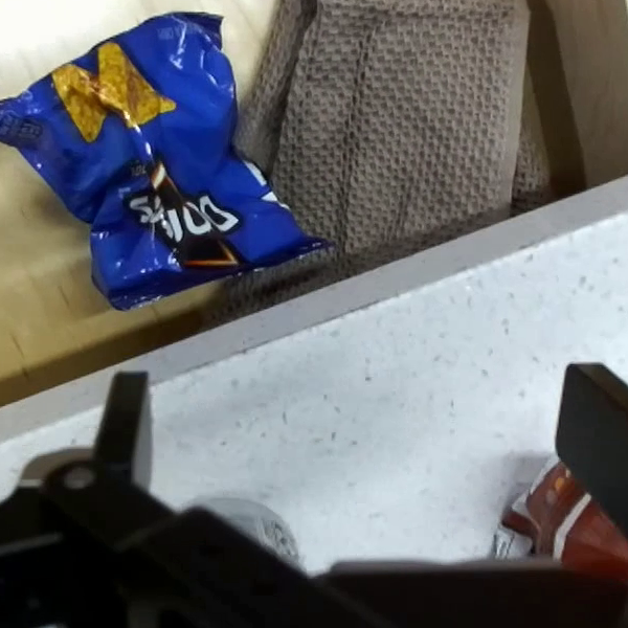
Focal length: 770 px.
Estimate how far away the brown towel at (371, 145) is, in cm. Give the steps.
True size ≈ 14.6 cm
Edge pixels: (237, 128), (546, 167)
Size in the image = √((546 − 237)² + (167 − 128)²) = 311 px
Depth = focal length × true size / size in the image = 770 × 14.6 / 311 = 36.1 cm
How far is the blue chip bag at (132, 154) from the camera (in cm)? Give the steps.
True size ≈ 11.0 cm
Edge pixels: (86, 53), (194, 286)
Size in the image = √((194 − 86)² + (286 − 53)²) = 257 px
Depth = focal length × true size / size in the image = 770 × 11.0 / 257 = 33.0 cm
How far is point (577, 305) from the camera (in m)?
0.272
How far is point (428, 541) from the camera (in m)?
0.296
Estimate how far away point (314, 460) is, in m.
0.279
